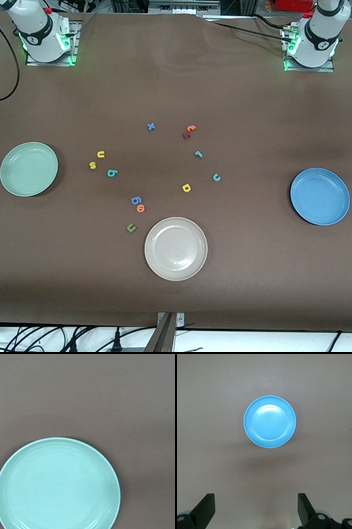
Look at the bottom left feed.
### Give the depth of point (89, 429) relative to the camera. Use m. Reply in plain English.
The camera is separated from point (89, 429) by 0.486 m.

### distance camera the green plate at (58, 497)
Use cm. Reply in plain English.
The green plate at (58, 497) is at a depth of 50.0 cm.

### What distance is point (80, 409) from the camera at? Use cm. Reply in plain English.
In camera coordinates, point (80, 409) has a depth of 47.9 cm.

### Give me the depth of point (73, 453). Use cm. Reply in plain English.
The estimated depth of point (73, 453) from the camera is 48.4 cm.

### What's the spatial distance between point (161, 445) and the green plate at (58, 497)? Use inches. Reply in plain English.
The direct distance between point (161, 445) and the green plate at (58, 497) works out to 7.3 in.

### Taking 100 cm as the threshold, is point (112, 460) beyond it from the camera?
Nope.

